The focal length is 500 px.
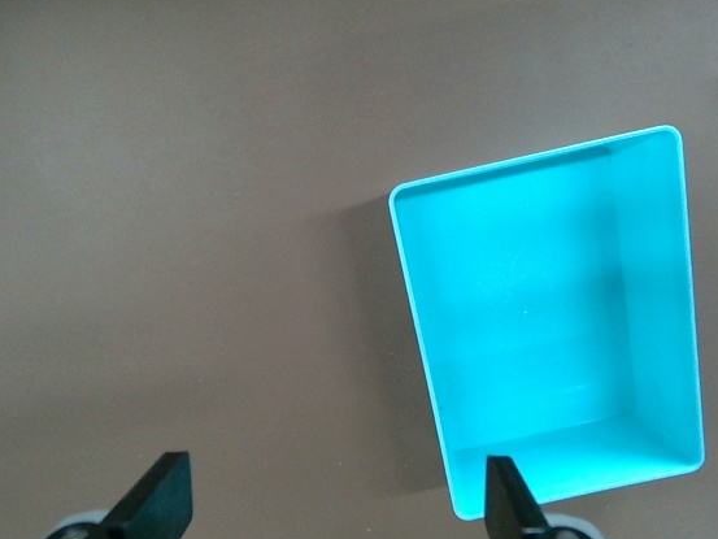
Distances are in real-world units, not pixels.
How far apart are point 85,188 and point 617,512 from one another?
68.6 centimetres

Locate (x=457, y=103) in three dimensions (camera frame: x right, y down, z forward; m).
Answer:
(0.095, -0.160, 0.486)

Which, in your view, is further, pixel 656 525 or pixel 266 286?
pixel 656 525

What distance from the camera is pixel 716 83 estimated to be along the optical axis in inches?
18.95

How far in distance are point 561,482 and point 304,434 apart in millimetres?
270

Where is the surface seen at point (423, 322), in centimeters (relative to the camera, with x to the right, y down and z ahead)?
(6.9, 5.6, 52.8)

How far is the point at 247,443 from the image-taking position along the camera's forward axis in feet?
1.822

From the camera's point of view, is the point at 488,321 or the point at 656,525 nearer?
the point at 488,321

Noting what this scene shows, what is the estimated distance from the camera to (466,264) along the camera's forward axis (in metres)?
0.516

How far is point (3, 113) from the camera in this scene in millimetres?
489

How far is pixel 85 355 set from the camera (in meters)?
0.536

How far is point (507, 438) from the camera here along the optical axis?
55.3 centimetres

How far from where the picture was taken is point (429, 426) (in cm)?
55.1

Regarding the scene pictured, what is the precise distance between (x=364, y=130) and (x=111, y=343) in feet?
1.126

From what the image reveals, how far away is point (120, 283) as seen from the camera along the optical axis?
0.521 m

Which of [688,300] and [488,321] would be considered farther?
[488,321]

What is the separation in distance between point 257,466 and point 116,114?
1.295ft

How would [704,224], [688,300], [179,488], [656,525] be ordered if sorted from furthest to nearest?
[656,525], [704,224], [688,300], [179,488]

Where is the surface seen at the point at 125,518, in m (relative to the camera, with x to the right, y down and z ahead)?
(-0.054, 0.057, 0.114)

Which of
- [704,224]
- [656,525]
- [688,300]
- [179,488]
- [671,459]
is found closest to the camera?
[179,488]

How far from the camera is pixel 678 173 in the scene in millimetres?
401

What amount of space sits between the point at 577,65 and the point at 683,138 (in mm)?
132
